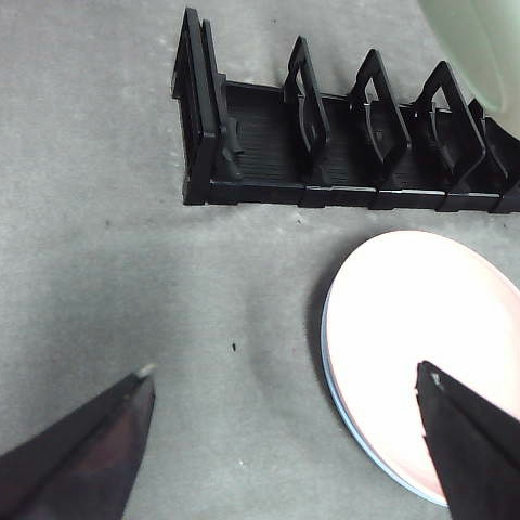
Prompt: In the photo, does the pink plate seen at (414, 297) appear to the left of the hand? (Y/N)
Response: N.

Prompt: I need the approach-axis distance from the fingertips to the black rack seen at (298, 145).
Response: Roughly 31.8 cm.

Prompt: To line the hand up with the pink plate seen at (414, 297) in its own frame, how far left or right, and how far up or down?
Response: 10.3 cm to the right / 9.7 cm down.

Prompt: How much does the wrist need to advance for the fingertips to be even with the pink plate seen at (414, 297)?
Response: Roughly 26.0 cm.

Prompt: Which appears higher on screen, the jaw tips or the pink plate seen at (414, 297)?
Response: The pink plate seen at (414, 297).

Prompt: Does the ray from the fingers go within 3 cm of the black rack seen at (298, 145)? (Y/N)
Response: Y.

